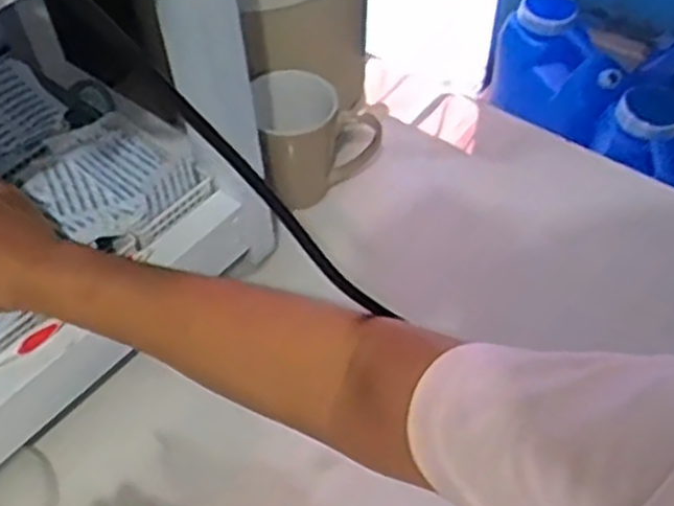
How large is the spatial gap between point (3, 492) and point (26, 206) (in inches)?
7.89

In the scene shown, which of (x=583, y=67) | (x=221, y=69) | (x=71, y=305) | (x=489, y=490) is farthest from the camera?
(x=583, y=67)

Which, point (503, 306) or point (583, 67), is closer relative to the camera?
point (503, 306)

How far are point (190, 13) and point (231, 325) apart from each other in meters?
0.193

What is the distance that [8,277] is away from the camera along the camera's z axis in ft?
1.555

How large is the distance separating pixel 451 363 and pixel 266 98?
40.9 centimetres

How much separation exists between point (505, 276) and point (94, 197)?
373mm

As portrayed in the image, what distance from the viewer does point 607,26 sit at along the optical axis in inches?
72.12

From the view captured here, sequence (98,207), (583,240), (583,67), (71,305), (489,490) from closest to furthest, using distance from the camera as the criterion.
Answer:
(489,490) < (71,305) < (98,207) < (583,240) < (583,67)

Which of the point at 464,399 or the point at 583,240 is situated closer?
the point at 464,399

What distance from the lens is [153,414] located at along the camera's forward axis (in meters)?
0.584

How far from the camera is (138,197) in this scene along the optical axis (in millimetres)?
576

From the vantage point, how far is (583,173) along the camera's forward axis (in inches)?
29.07

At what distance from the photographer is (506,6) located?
5.886 feet

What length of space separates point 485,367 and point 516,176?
439 mm

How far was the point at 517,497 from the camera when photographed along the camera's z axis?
0.977 ft

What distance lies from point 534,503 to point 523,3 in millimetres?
1669

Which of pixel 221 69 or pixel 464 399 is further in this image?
pixel 221 69

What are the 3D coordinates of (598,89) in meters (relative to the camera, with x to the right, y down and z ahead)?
(0.577, -0.362, 1.754)

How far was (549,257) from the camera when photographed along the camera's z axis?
28.67 inches

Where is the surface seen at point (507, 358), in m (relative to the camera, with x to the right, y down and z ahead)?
(0.073, 0.045, 0.338)

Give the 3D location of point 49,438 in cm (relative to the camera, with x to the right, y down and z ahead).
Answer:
(-20.8, 13.4, 56.6)

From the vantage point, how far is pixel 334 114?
643 millimetres
